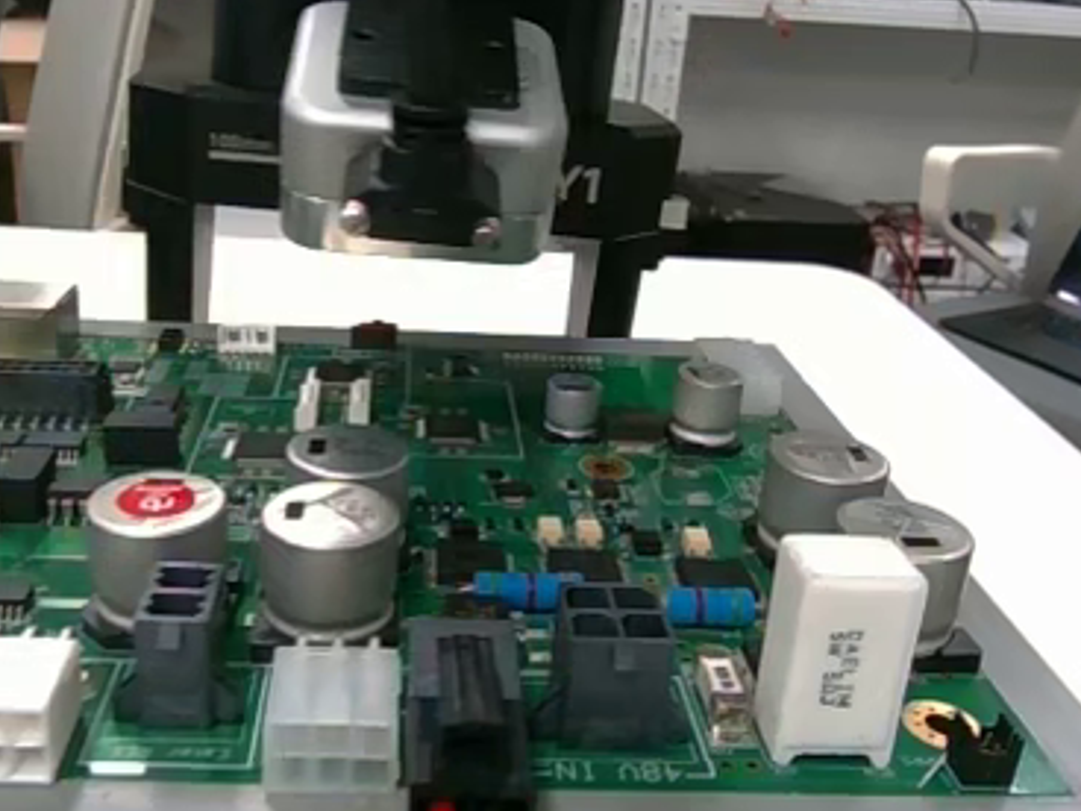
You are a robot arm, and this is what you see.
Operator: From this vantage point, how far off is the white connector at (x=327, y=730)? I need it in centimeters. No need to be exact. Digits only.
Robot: 12
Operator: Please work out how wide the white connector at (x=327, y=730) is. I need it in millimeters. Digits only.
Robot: 14
